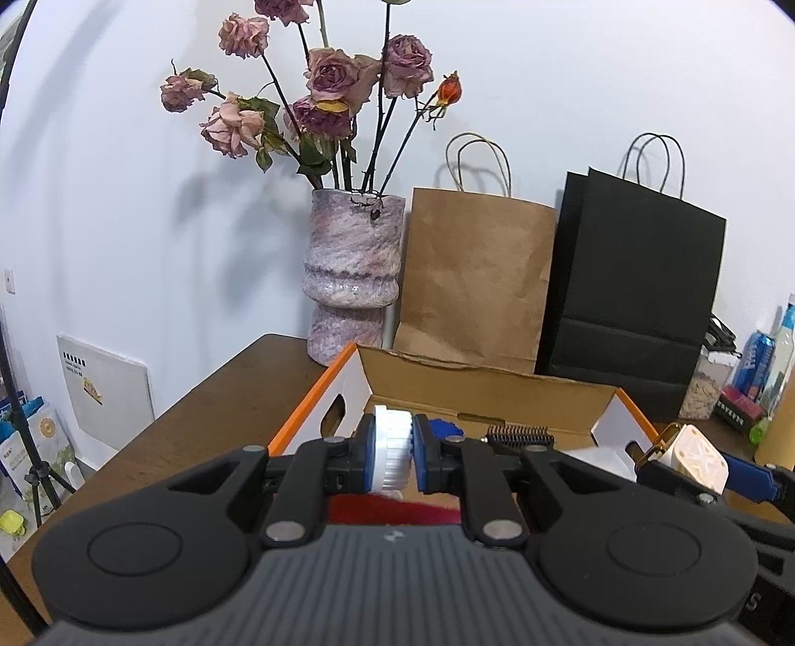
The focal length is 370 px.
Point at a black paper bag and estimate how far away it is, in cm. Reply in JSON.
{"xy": [636, 254], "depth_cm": 40.8}
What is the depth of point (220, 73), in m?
0.499
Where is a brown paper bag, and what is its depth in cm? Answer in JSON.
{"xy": [478, 254], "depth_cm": 48.7}
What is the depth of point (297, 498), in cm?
6.9
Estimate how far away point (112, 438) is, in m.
0.822
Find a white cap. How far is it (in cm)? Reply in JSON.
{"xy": [393, 425], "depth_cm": 12.7}
